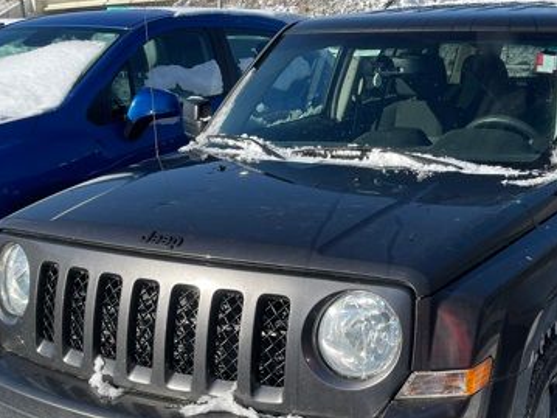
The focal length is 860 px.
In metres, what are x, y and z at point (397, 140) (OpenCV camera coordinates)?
(0.48, -0.28, 3.45)

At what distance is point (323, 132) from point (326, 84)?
0.50m

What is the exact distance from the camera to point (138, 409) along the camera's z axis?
247 cm

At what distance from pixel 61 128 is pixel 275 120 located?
145cm

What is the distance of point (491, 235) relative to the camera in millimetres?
2446

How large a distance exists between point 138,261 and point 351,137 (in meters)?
1.36

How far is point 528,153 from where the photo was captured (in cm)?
323

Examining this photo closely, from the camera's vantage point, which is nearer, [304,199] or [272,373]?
[272,373]

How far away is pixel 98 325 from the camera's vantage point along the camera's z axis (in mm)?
2632

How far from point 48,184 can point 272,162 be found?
1.70 m

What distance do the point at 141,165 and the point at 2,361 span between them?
98 centimetres

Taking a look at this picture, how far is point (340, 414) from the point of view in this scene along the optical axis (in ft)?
7.46

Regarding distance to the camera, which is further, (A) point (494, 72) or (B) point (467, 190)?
(A) point (494, 72)

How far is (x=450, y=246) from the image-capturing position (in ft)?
7.71

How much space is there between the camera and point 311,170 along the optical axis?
10.6 ft

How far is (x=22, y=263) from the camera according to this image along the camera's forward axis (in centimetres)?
294

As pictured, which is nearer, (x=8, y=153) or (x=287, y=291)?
(x=287, y=291)

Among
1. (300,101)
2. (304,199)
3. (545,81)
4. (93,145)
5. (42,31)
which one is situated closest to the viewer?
(304,199)

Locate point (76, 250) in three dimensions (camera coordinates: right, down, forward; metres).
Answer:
(-0.61, 0.13, 2.69)

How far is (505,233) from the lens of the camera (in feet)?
8.21

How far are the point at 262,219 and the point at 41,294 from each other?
776 mm

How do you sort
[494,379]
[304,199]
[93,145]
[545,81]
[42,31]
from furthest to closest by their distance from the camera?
[42,31]
[93,145]
[545,81]
[304,199]
[494,379]

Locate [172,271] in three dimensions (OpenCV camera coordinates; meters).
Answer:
(-0.30, 0.18, 2.47)
